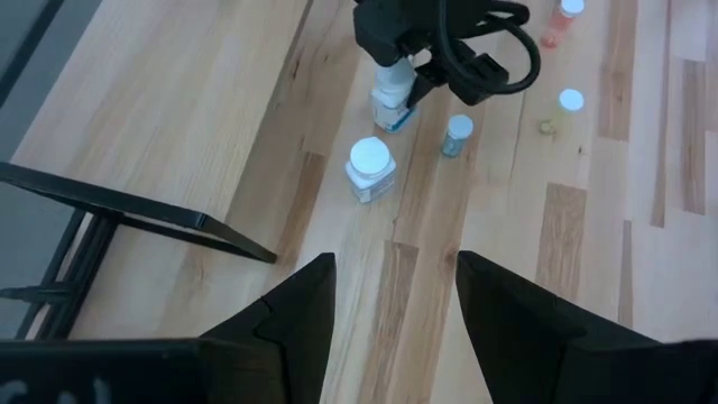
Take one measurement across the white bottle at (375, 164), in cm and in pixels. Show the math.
Actual size ≈ 4.9 cm
Edges: (349, 179), (391, 156)
Apparent size = √((391 − 349)² + (179 − 156)²) = 48 px
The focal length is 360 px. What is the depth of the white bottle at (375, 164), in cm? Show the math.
Depth = focal length × actual size / apparent size = 360 × 4.9 / 48 = 36.8 cm
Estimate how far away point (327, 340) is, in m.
0.089
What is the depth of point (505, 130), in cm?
45.7
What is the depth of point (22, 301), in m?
0.402
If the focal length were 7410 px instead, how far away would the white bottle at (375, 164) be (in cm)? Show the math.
Depth = focal length × actual size / apparent size = 7410 × 4.9 / 48 = 756.4 cm
